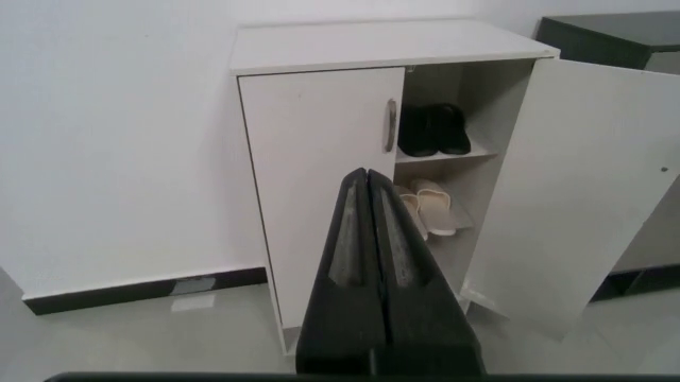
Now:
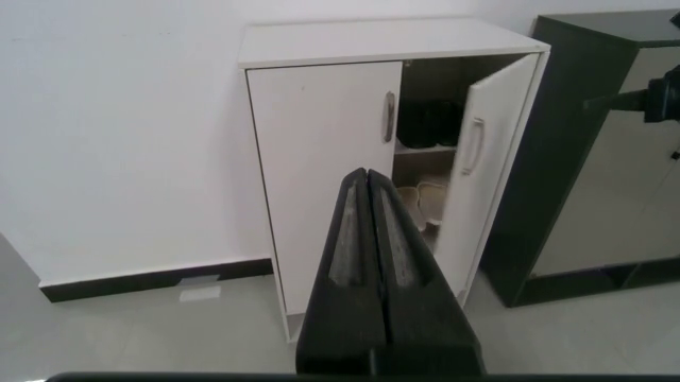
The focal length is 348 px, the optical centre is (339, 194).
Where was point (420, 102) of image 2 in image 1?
[422, 107]
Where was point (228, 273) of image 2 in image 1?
[222, 282]
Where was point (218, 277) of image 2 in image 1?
[212, 286]
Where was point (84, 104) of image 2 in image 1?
[67, 110]
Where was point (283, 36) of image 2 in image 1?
[277, 39]
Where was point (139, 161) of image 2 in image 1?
[127, 169]
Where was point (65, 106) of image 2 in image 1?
[46, 112]
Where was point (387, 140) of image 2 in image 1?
[388, 150]
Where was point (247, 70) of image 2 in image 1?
[238, 77]
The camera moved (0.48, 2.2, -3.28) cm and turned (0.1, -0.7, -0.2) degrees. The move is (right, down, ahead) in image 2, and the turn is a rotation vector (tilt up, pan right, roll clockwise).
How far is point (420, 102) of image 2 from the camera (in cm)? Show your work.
Same point in image 1: (422, 107)
Lens distortion: small
With the camera's turn undone = (422, 107) rotated by (-0.1, 0.7, 0.2) degrees = (427, 108)
Parallax in x = 427 − 420 = 7 px, too small to triangulate
Depth ≈ 78.8 cm
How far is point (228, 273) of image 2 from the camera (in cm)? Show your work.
Same point in image 1: (222, 282)
Lens distortion: small
With the camera's turn undone = (222, 282) rotated by (-0.1, 0.7, 0.2) degrees = (226, 282)
Parallax in y = 282 − 273 = 9 px, too small to triangulate
Depth ≈ 108.1 cm
